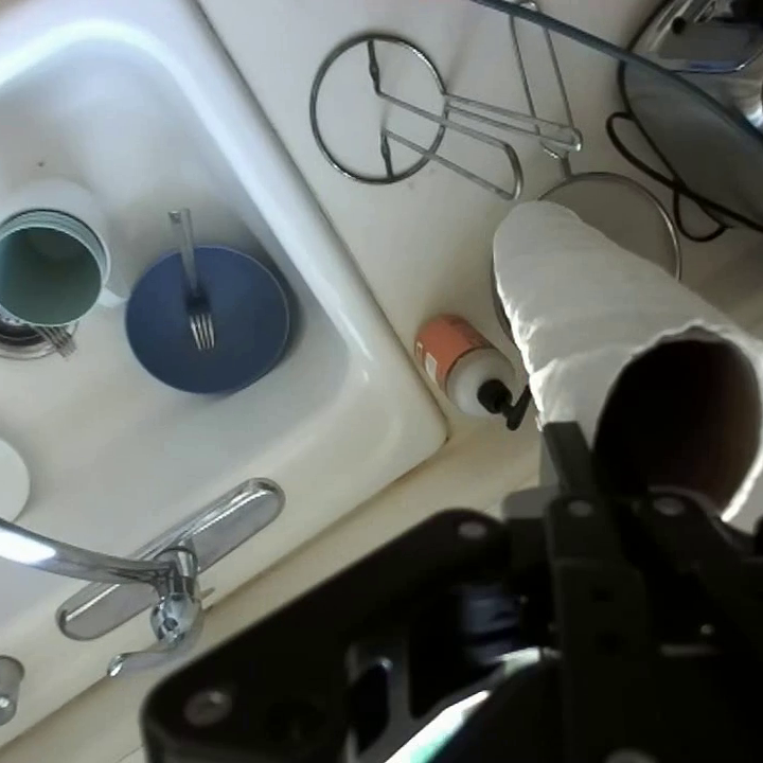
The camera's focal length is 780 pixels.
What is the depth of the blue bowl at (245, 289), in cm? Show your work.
Real span ≈ 17.1 cm
Edge pixels: (125, 320), (290, 320)
Span in pixels = 290 - 125 = 165 px
Distance from the camera = focal length × real span / span in pixels = 780 × 17.1 / 165 = 80.8 cm
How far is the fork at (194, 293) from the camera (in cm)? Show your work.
Real span ≈ 16.0 cm
Edge pixels: (177, 210), (206, 351)
Span in pixels = √((206 - 177)² + (351 - 210)²) = 144 px
Distance from the camera = focal length × real span / span in pixels = 780 × 16.0 / 144 = 86.7 cm
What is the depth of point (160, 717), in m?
0.082
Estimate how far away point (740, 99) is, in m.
0.624
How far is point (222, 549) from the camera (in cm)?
81.8
